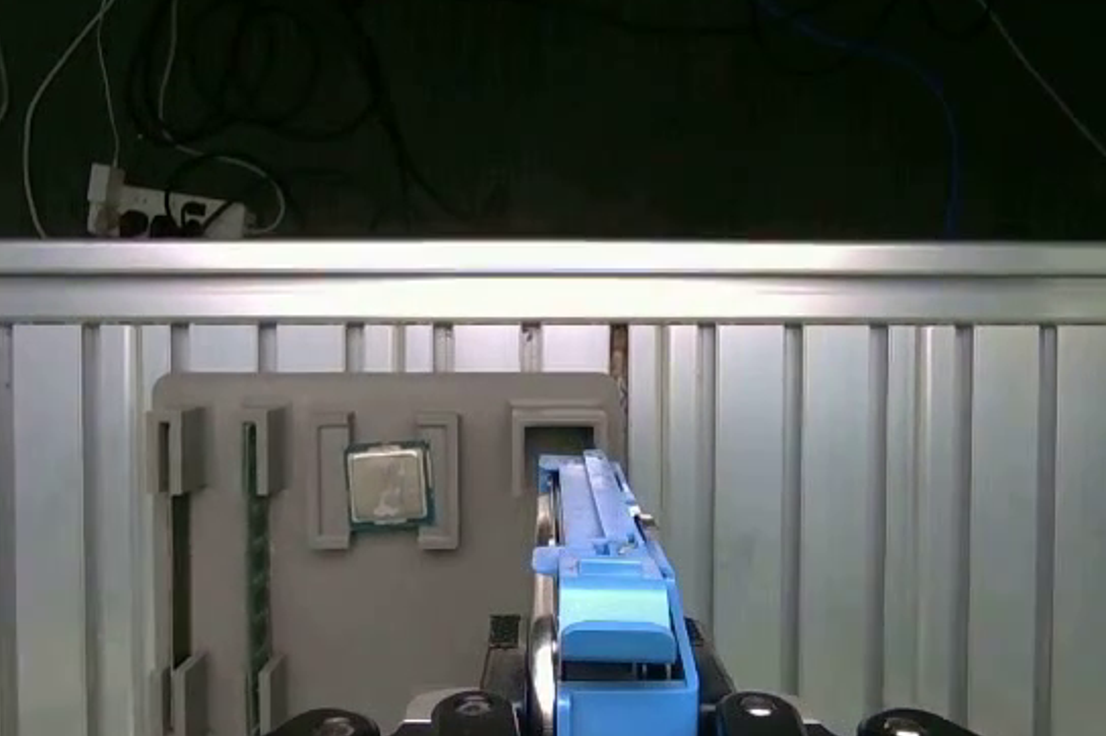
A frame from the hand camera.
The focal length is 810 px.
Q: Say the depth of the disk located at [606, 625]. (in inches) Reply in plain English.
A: In this image, the depth of the disk located at [606, 625] is roughly 4.8 inches.
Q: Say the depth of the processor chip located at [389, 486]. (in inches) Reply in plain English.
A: In this image, the depth of the processor chip located at [389, 486] is roughly 13.5 inches.
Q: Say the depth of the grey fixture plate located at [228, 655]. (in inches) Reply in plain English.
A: In this image, the depth of the grey fixture plate located at [228, 655] is roughly 14.0 inches.
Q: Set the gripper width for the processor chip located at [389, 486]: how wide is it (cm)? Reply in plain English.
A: The physical width of the processor chip located at [389, 486] comes out to 3.5 centimetres.
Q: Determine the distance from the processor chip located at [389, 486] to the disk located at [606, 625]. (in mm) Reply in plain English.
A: The estimated distance from the disk located at [606, 625] to the processor chip located at [389, 486] is 236 millimetres.
